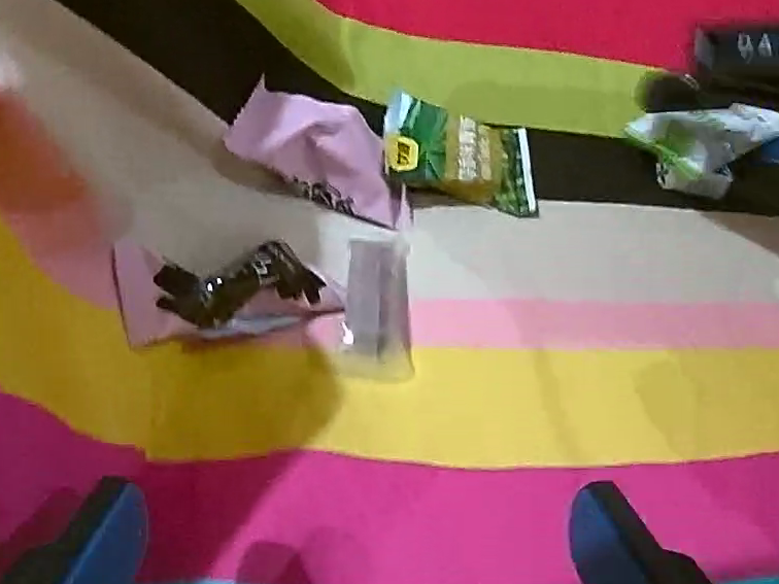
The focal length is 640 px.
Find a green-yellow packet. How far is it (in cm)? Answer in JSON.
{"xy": [465, 155], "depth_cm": 25.7}
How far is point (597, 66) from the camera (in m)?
0.289
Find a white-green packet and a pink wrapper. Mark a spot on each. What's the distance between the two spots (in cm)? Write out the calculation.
White-green packet: pixel (702, 139), depth ≈ 25.5 cm
Pink wrapper: pixel (326, 149), depth ≈ 23.5 cm
Difference in the image plane ≈ 17.2 cm
Depth difference = 25.5 − 23.5 = 2.0 cm
Distance = √(difference in the image plane² + depth difference²) = √(17.2² + 2.0²) = 17.3 cm
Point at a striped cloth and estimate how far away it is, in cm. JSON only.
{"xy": [470, 407], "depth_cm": 19.1}
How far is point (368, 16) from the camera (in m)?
0.289
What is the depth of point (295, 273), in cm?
21.0
